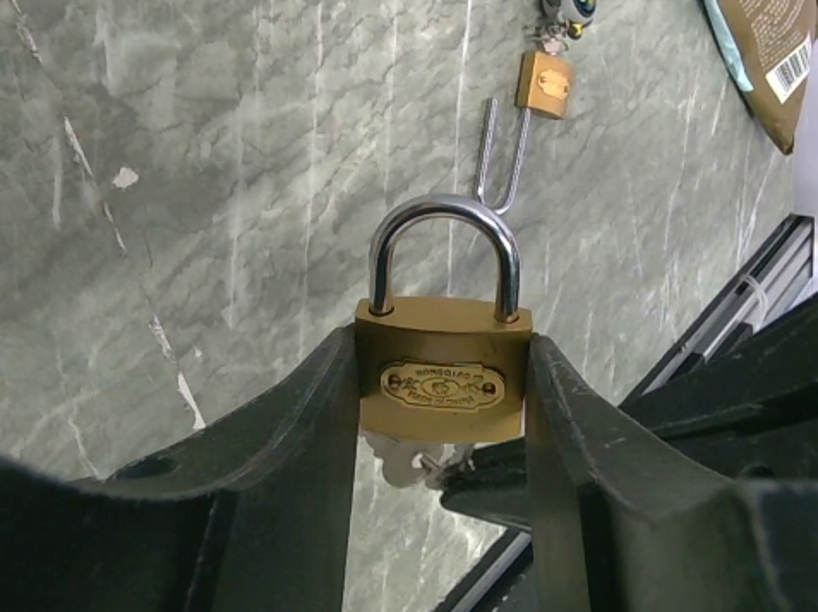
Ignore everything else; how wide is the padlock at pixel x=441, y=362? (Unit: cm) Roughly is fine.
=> 4 centimeters
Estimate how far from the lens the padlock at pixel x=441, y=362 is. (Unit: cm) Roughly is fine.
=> 14 centimeters
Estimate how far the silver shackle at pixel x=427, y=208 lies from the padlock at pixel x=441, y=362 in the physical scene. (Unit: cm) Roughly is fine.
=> 3 centimeters
